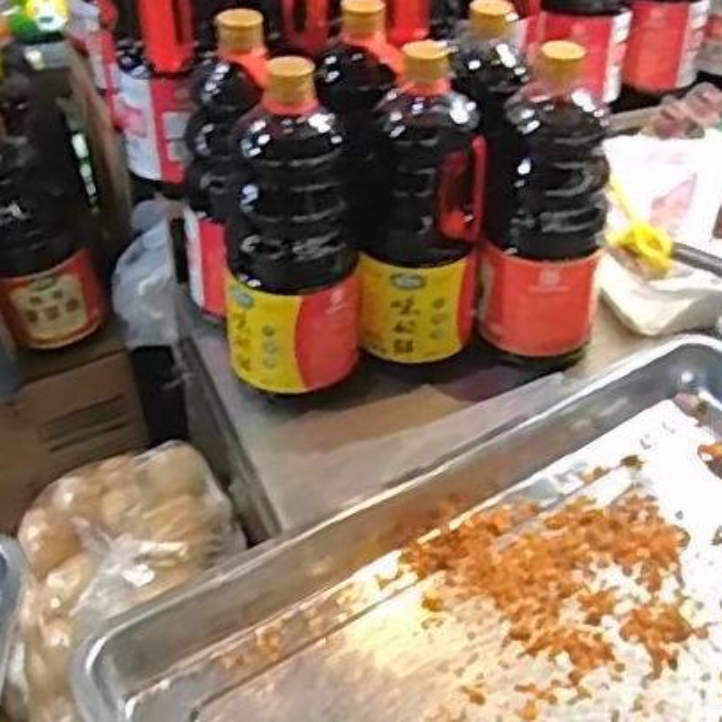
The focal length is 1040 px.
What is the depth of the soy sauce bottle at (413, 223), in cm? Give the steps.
Endpoints: (428, 39), (415, 366)
True size: about 28.2 cm
Apparent size = sqrt((428 - 415)^2 + (366 - 39)^2) = 327 px
Distance = focal length * true size / apparent size = 1040 * 28.2 / 327 = 89.7 cm
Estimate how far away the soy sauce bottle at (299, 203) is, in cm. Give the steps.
Endpoints: (293, 55), (290, 394)
True size: about 27.8 cm
Apparent size = sqrt((293 - 290)^2 + (394 - 55)^2) = 339 px
Distance = focal length * true size / apparent size = 1040 * 27.8 / 339 = 85.3 cm
